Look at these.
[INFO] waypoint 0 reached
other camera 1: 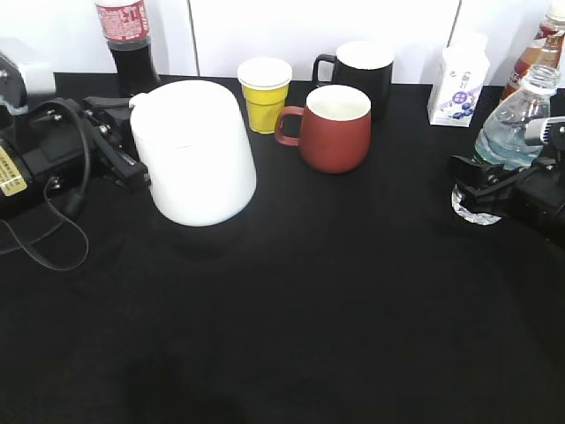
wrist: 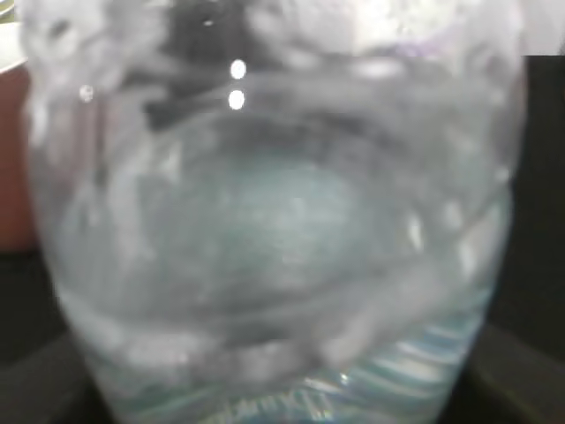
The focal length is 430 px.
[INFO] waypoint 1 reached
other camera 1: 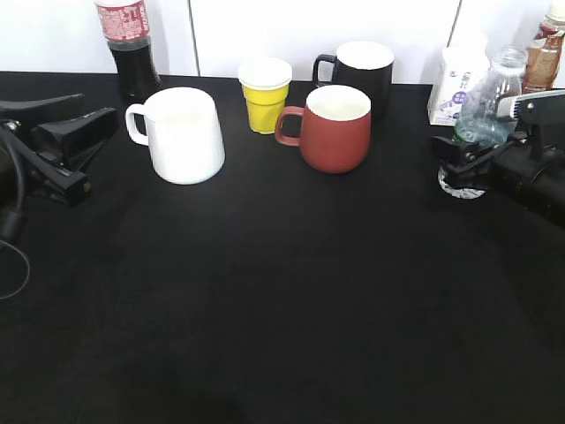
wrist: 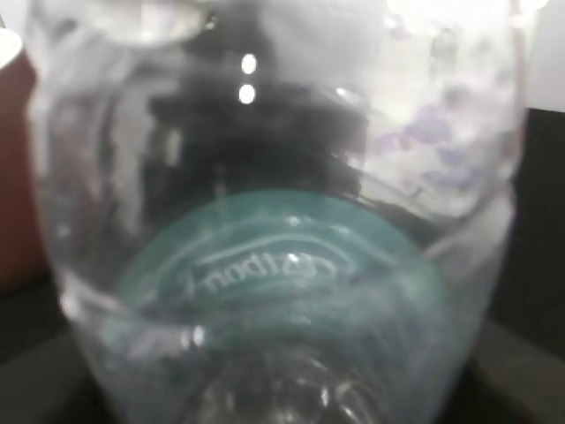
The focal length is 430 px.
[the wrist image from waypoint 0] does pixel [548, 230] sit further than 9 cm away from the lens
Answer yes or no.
yes
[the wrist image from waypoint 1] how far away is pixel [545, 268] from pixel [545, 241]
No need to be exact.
A string stretched from pixel [545, 241] to pixel [545, 268] would measure 2 cm.
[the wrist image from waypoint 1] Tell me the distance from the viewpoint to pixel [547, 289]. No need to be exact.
The z-distance from the camera to pixel [547, 289] is 20 cm.
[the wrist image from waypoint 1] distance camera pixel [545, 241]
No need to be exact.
Pixel [545, 241] sits 22 cm from the camera.
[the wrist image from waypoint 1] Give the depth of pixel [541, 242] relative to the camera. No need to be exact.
The z-distance from the camera to pixel [541, 242] is 22 cm.
